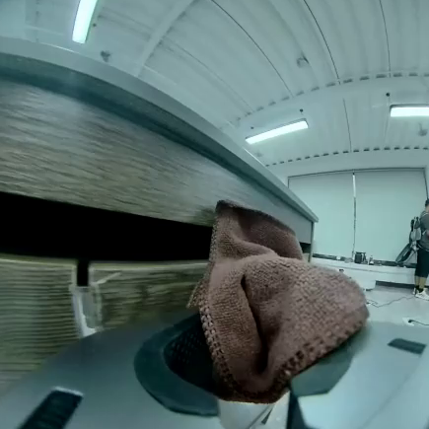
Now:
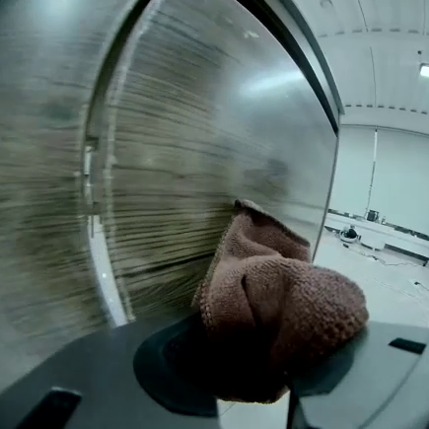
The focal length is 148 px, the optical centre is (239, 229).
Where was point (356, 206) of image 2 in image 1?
[343, 250]
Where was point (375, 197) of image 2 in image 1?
[359, 238]
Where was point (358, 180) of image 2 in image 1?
[341, 224]
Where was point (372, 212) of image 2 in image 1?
[359, 254]
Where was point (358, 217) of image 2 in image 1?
[346, 259]
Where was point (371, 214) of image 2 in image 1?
[358, 256]
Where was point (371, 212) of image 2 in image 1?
[358, 254]
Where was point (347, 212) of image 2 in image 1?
[334, 255]
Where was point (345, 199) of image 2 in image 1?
[331, 243]
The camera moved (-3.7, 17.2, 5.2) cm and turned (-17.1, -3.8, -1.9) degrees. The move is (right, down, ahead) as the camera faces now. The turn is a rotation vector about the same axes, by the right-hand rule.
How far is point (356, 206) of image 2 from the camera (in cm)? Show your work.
Same point in image 1: (343, 250)
Lens distortion: too large to triangulate
Depth: about 280.4 cm
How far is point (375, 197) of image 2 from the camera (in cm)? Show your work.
Same point in image 1: (359, 238)
Lens distortion: too large to triangulate
Depth: about 249.8 cm
